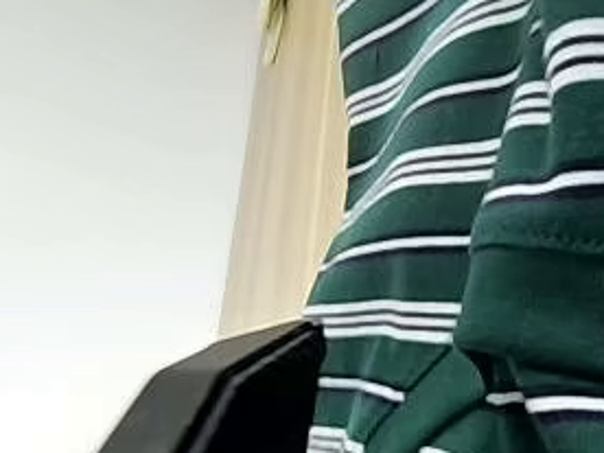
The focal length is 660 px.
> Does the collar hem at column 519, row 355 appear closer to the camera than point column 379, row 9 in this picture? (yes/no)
yes
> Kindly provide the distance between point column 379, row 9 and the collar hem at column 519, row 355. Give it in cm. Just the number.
16.6
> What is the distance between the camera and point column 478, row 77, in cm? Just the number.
16.5
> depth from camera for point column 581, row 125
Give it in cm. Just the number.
10.1
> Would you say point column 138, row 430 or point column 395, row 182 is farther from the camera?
point column 395, row 182
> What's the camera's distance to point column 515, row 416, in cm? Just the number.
11.1
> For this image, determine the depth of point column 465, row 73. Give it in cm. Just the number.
16.9
